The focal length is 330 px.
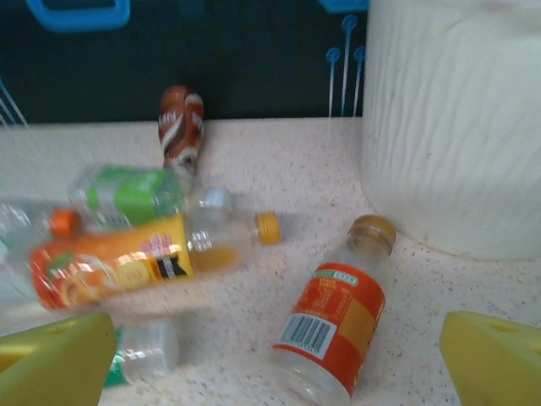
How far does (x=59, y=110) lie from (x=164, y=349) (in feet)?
1.553

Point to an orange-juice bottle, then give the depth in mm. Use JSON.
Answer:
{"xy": [127, 262], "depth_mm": 263}

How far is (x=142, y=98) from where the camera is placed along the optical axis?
50.2cm

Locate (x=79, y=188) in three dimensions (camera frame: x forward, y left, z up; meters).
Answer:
(0.335, 0.197, 0.019)

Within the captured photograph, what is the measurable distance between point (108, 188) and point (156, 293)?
115mm

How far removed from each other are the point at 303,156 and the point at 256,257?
0.168 m

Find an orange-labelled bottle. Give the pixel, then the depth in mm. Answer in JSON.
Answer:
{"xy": [334, 326], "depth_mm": 208}

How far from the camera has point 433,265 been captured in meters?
0.299

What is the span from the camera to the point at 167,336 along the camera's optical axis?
0.751 feet

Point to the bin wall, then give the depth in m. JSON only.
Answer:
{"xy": [456, 127], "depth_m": 0.218}

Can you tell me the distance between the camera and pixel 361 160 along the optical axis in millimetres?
359

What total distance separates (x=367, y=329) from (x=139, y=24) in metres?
0.451

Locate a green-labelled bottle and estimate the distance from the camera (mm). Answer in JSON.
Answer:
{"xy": [127, 194], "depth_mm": 320}

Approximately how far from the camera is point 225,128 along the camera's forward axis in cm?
49.2

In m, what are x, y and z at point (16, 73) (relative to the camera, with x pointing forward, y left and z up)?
(0.485, 0.378, 0.197)

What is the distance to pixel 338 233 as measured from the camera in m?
0.334

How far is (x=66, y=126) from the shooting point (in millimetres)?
535

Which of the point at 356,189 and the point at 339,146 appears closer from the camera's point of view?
the point at 356,189

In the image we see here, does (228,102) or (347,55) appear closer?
(347,55)

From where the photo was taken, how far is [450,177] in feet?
0.800

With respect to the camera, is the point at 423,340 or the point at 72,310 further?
the point at 72,310
